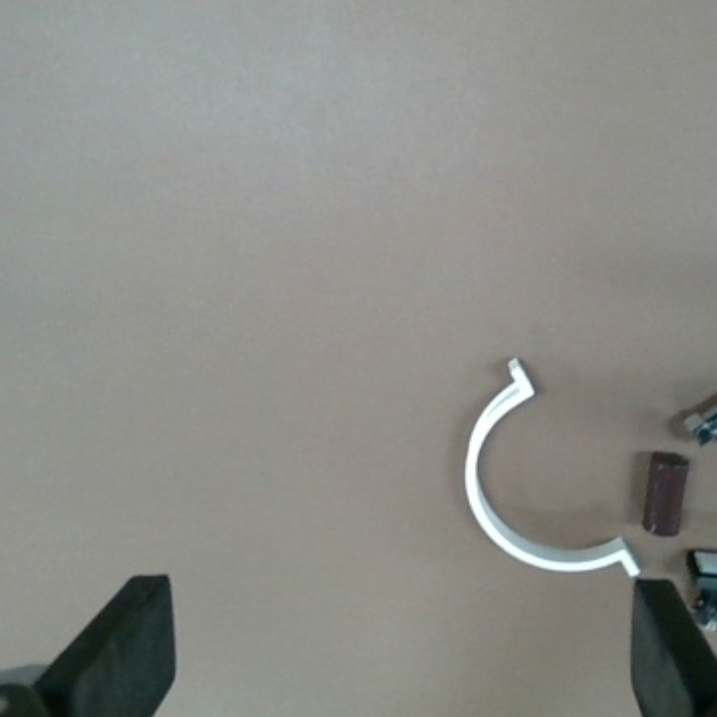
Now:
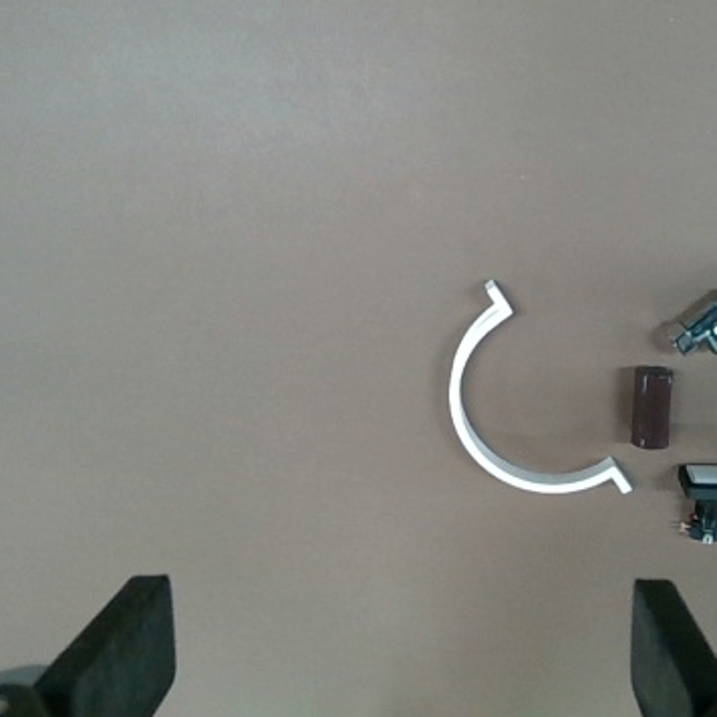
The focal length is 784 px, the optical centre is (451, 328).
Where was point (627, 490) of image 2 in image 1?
[634, 573]
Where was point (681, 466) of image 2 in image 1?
[690, 552]
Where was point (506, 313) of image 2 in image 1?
[528, 393]
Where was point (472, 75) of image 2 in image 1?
[510, 158]
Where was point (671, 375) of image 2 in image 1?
[687, 464]
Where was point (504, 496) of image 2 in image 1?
[512, 569]
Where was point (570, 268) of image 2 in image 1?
[594, 353]
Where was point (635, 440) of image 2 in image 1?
[646, 524]
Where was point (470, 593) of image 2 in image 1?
[472, 657]
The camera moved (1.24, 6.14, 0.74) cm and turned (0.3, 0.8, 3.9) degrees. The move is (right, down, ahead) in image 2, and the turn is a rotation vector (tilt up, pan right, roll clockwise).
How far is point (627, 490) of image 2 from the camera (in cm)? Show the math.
Same point in image 1: (634, 573)
Lens distortion: small
Corrected for the turn = (634, 573) rotated by (-0.3, -0.8, -3.9) degrees = (639, 564)
Disparity in y = 564 − 490 = 74 px
Pixels from centre = 564 − 328 = 236 px
Depth = (focal length × move down − pixels from centre × move ahead) ÷ disparity = (784 × 6.14 − 236 × 0.74) ÷ 74 = (4813.76 − 174.64) ÷ 74 = 4639.12 ÷ 74 = 62.7 cm
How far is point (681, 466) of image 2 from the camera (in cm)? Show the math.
Same point in image 1: (690, 552)
Lens distortion: small
Corrected for the turn = (690, 552) rotated by (-0.3, -0.8, -3.9) degrees = (693, 539)
Disparity in y = 539 − 466 = 73 px
Pixels from centre = 539 − 328 = 211 px
Depth = (focal length × move down − pixels from centre × move ahead) ÷ disparity = (784 × 6.14 − 211 × 0.74) ÷ 73 = (4813.76 − 156.14) ÷ 73 = 4657.62 ÷ 73 = 63.8 cm
